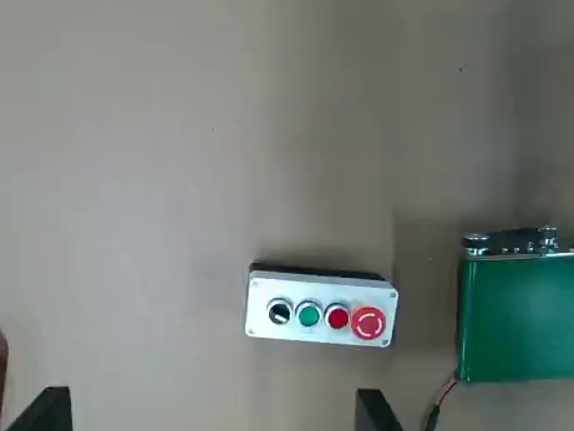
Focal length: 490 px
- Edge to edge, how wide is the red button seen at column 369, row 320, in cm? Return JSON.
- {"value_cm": 3.7}
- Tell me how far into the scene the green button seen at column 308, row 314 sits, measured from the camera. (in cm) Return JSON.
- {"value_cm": 54.4}
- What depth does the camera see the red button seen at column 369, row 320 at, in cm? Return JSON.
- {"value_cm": 53.6}
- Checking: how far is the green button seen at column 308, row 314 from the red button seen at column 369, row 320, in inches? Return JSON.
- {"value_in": 2.7}
